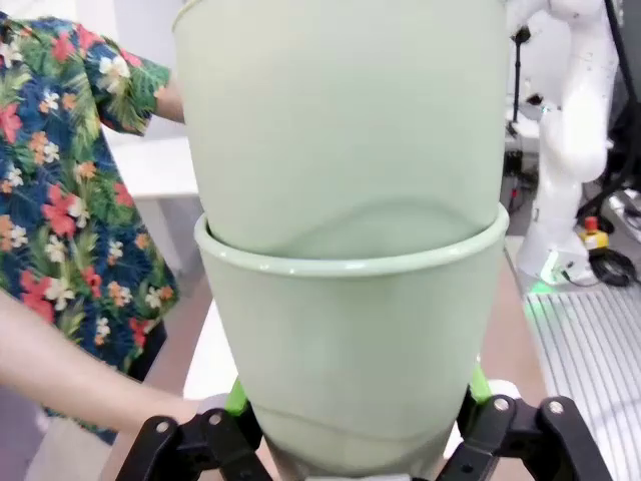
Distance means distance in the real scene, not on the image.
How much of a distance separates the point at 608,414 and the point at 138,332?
0.91 m

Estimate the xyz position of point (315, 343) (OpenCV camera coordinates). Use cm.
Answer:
(-0.1, 1.9, 7.0)

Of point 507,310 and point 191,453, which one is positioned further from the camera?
point 507,310

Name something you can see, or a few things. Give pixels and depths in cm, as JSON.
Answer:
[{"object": "bottom green cup", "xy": [350, 350], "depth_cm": 7.0}]

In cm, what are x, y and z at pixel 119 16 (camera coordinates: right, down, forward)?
(-102.5, -116.5, 136.2)

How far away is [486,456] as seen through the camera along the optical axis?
70 mm

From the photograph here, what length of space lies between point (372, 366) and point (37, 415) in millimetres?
2155

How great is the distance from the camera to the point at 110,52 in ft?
1.50

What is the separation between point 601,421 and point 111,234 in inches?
37.20

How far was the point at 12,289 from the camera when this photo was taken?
1.207 feet

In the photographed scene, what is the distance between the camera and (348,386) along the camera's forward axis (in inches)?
2.93

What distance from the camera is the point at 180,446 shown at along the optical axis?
85 millimetres

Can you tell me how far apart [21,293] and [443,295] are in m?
0.55

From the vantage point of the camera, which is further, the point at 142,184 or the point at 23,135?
the point at 142,184

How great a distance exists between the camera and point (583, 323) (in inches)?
26.48

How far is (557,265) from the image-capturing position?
0.77 metres

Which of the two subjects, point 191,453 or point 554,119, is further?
point 554,119

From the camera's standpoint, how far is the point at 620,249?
0.86 meters
